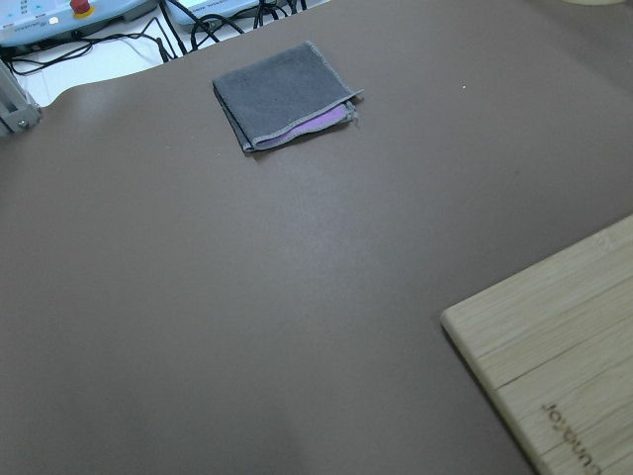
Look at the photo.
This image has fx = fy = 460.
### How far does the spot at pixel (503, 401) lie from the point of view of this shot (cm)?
30

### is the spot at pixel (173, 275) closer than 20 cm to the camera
no

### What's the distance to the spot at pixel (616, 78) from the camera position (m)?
0.48

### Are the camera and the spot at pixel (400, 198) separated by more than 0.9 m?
no

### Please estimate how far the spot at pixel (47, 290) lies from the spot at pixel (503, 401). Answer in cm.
37

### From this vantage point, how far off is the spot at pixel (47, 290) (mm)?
391

